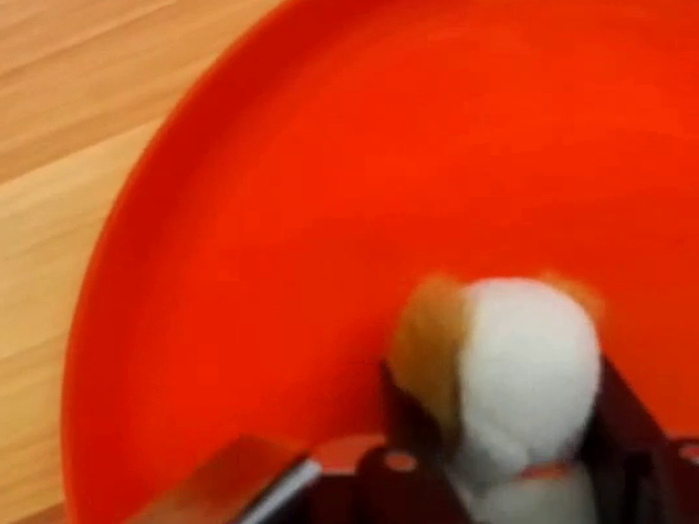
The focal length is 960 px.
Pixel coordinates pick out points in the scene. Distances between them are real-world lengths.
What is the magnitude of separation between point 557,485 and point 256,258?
0.071m

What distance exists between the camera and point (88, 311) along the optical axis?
0.170 m

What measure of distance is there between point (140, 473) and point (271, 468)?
0.070 m

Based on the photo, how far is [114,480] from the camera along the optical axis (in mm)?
181

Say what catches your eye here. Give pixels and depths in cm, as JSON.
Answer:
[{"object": "orange plate", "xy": [683, 141], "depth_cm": 17.7}, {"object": "teddy bear", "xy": [531, 367], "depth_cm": 14.7}]

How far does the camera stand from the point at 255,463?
126mm

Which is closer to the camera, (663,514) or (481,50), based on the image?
(663,514)

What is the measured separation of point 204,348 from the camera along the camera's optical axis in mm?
185

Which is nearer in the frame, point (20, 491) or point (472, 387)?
point (472, 387)

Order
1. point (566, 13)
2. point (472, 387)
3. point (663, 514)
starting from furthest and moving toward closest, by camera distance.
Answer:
point (566, 13) → point (472, 387) → point (663, 514)

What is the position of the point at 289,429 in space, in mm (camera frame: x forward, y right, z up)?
(190, -12, -33)

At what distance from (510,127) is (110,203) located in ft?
0.250

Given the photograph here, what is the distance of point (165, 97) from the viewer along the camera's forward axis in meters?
0.179

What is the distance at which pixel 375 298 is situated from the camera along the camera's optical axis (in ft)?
0.610

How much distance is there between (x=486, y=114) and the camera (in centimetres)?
17.9

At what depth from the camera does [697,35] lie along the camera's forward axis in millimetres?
173

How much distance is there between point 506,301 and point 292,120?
54 millimetres

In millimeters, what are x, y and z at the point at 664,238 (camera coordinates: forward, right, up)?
(180, 59, 4)
